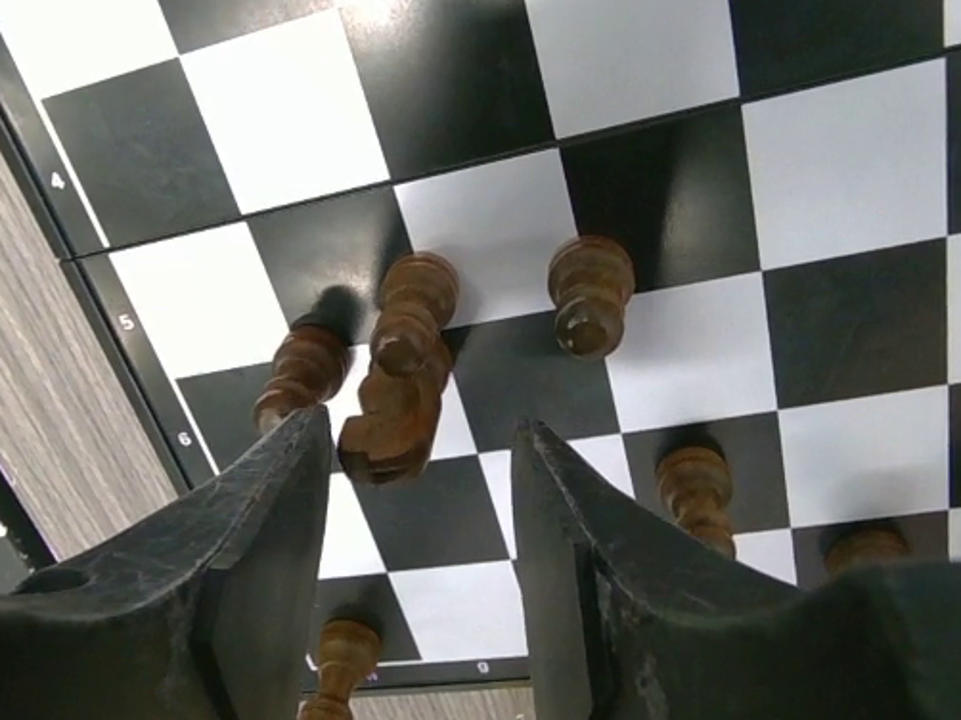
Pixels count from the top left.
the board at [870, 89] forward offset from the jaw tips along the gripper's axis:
37 mm.
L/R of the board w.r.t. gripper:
Right.
